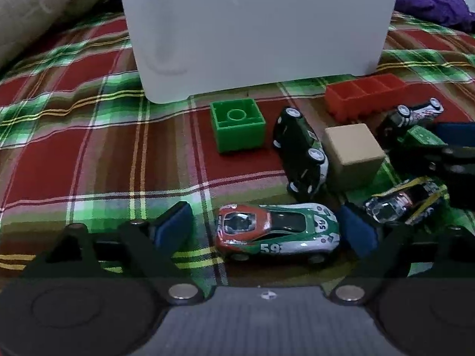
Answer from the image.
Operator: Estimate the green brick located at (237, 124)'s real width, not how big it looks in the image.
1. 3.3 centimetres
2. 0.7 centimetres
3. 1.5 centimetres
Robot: 1
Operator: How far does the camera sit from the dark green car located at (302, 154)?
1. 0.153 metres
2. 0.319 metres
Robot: 1
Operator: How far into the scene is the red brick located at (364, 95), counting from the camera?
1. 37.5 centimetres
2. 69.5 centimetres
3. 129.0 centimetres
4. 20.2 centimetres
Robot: 4
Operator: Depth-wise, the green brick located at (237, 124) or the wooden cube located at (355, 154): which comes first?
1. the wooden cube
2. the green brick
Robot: 1
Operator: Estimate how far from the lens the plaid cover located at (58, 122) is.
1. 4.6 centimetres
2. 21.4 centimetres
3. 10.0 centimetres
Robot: 2
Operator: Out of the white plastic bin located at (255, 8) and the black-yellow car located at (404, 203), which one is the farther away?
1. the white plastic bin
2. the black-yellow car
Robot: 1
